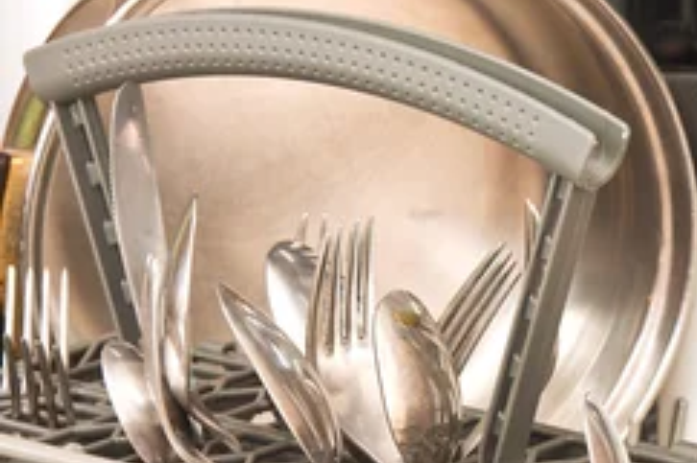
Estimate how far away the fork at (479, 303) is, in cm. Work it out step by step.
Opposite edges: (510, 250), (447, 352)
Actual size parallel to the image plane ≈ 3.6 cm
Apparent size = √((510 − 447)² + (352 − 250)²) = 120 px
Focal length ≈ 4180 px
Distance = focal length × actual size / apparent size = 4180 × 3.6 / 120 = 125.4 cm
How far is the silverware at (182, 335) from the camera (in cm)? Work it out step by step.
Opposite edges: (190, 203), (235, 451)
Actual size parallel to the image plane ≈ 7.2 cm
Apparent size = √((235 − 190)² + (451 − 203)²) = 252 px
Distance = focal length × actual size / apparent size = 4180 × 7.2 / 252 = 119.4 cm
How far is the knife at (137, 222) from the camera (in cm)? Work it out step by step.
Opposite edges: (121, 87), (150, 321)
Actual size parallel to the image plane ≈ 7.0 cm
Apparent size = √((150 − 121)² + (321 − 87)²) = 236 px
Distance = focal length × actual size / apparent size = 4180 × 7.0 / 236 = 124.0 cm
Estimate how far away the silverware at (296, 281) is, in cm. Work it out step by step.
Opposite edges: (304, 222), (292, 343)
Actual size parallel to the image plane ≈ 3.6 cm
Apparent size = √((304 − 292)² + (343 − 222)²) = 122 px
Distance = focal length × actual size / apparent size = 4180 × 3.6 / 122 = 123.3 cm
